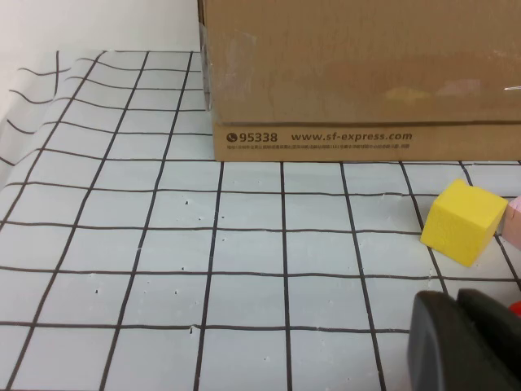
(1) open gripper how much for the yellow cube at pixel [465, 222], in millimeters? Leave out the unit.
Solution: 44
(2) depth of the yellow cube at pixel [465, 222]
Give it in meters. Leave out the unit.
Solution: 0.325
